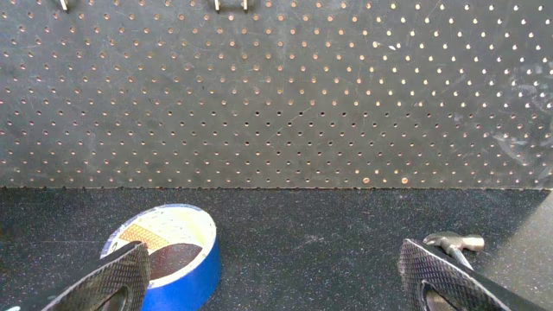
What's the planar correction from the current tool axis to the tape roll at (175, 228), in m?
0.102 to the left and 0.122 down
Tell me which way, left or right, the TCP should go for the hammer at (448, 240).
right
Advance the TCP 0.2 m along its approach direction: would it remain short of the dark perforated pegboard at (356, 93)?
Yep
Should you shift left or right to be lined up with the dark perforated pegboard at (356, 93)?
right
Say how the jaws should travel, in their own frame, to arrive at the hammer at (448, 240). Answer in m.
0.165 to the right, 0.126 down and 0.132 forward
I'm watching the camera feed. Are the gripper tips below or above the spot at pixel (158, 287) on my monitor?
Above
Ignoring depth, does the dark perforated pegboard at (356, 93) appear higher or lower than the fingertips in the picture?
Higher
